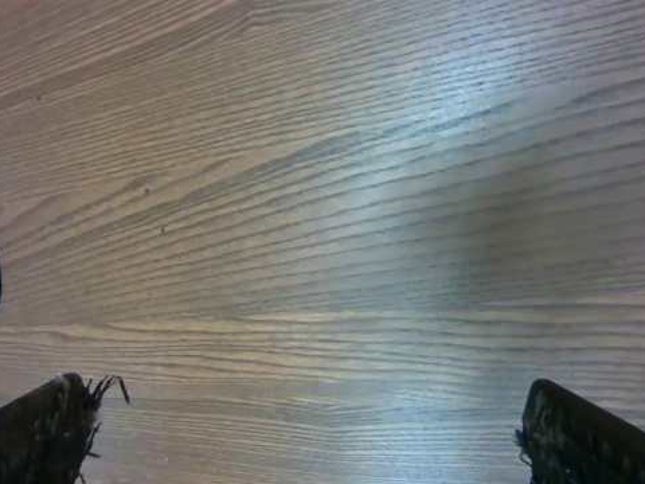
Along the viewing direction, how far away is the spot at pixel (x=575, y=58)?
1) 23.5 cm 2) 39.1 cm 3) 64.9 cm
1) 23.5 cm
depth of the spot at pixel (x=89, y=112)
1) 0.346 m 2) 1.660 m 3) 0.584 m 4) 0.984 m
1) 0.346 m
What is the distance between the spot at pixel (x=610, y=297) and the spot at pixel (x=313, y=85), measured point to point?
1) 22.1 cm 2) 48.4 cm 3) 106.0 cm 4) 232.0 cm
1) 22.1 cm
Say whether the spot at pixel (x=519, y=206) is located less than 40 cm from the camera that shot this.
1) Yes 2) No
1) Yes
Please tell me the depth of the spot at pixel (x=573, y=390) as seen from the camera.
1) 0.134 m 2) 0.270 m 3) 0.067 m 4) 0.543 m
2) 0.270 m
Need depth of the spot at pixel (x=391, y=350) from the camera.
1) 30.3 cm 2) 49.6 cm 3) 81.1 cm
1) 30.3 cm
